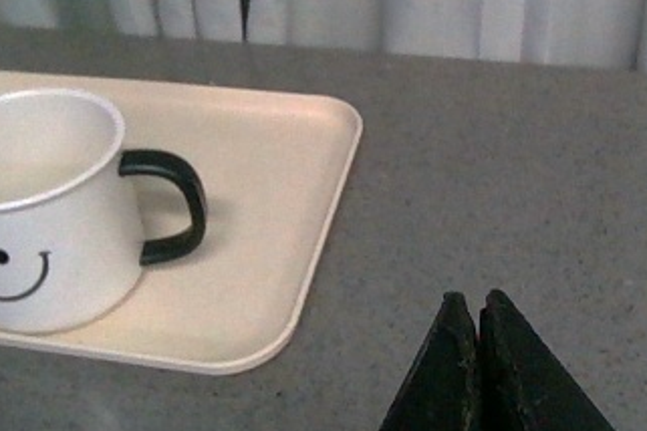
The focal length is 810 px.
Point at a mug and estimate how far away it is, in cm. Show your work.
Position in the image: (19, 176)
Opposite edges: (4, 95), (118, 301)
Apparent span = sqrt((118 - 4)^2 + (301 - 95)^2) = 235 px
Real span ≈ 11.8 cm
Distance = focal length * real span / apparent span = 810 * 11.8 / 235 = 40.7 cm
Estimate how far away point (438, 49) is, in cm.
60.7
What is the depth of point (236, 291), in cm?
41.0
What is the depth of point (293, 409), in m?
0.354
